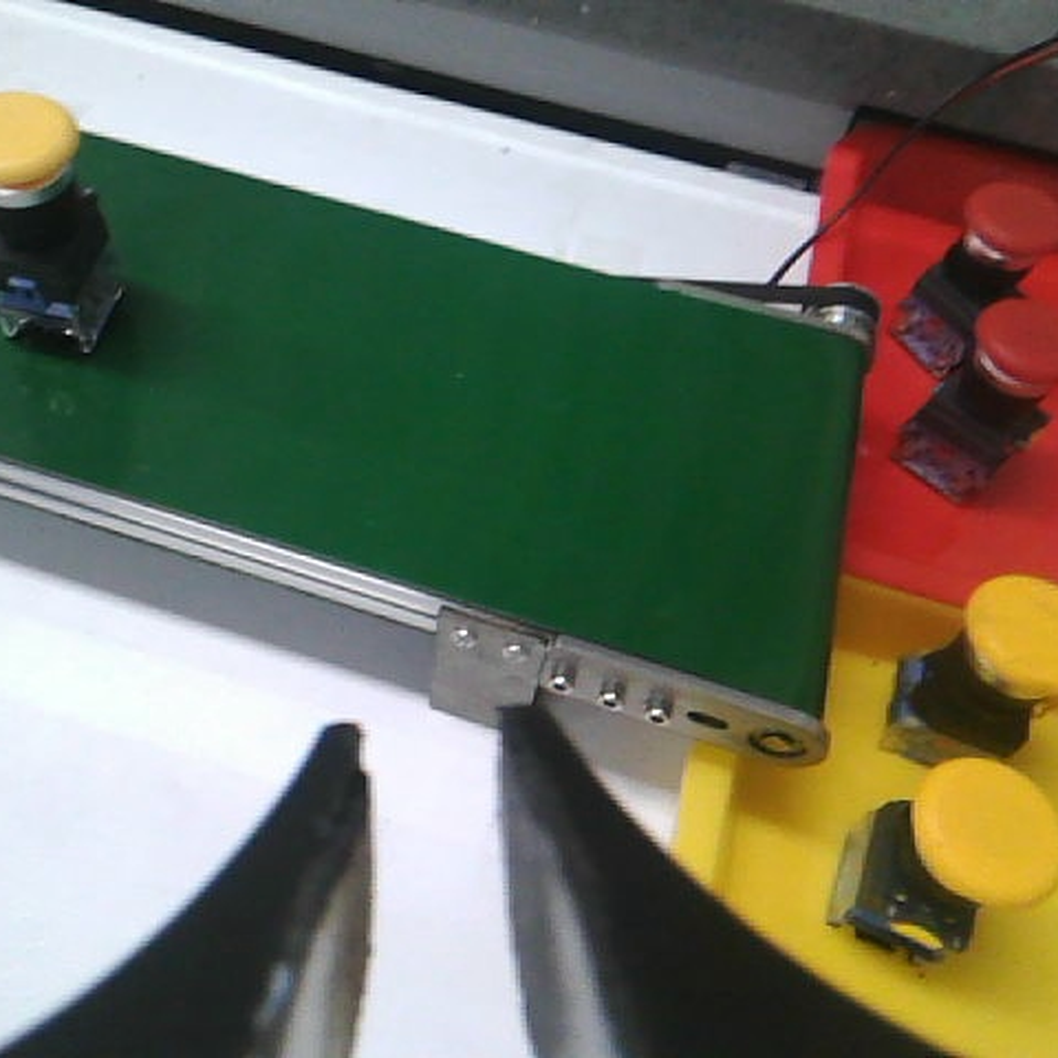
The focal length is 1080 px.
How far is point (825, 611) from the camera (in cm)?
31.8
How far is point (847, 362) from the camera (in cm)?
37.2
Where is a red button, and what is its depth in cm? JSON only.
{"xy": [1017, 219], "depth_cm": 40.6}
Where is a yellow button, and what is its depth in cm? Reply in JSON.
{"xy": [1037, 640], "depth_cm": 30.8}
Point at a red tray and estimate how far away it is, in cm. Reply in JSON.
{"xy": [1056, 516], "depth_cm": 42.2}
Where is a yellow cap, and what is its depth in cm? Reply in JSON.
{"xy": [988, 832], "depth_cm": 27.4}
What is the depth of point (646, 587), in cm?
31.8
